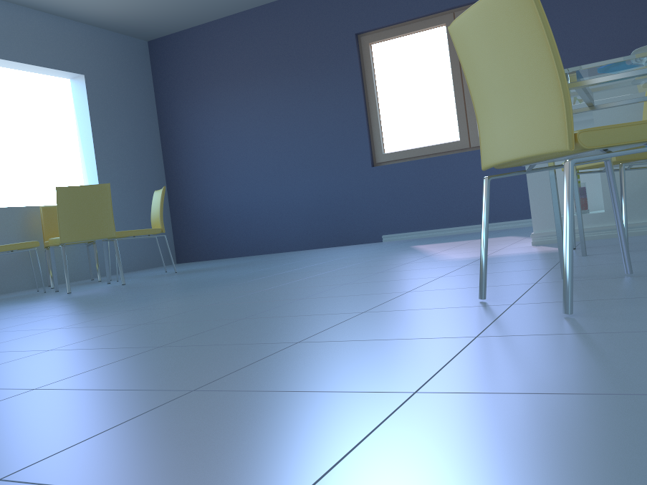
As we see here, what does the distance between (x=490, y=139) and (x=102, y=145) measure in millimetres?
5507

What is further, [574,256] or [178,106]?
[178,106]

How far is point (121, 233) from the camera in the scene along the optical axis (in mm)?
4905

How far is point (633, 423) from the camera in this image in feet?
2.17

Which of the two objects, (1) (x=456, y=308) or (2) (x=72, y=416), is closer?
(2) (x=72, y=416)

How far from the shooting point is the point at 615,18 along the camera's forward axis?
4.93 metres

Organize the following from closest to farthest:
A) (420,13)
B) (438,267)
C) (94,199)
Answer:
(438,267), (94,199), (420,13)

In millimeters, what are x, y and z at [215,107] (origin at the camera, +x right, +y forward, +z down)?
(-1146, 6724, -1428)

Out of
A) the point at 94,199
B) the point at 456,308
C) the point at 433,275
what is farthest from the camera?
the point at 94,199

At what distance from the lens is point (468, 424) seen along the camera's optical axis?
724 millimetres

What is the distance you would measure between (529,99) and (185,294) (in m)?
2.03

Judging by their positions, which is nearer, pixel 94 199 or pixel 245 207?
pixel 94 199

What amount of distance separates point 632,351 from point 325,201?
5324 mm

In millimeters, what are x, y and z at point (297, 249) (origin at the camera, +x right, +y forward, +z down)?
(-260, 6412, 71)

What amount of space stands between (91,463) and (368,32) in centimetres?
568

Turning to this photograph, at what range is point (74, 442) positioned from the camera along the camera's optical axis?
0.86 metres

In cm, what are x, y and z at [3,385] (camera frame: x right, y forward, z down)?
(-66, 132, 29)

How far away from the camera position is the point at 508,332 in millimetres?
1199

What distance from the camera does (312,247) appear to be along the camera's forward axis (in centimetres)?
633

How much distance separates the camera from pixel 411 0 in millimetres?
5658

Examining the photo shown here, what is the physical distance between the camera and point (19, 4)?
5620mm

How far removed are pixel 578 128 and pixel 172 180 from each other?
15.6 ft

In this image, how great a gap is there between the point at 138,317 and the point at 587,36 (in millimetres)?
4348
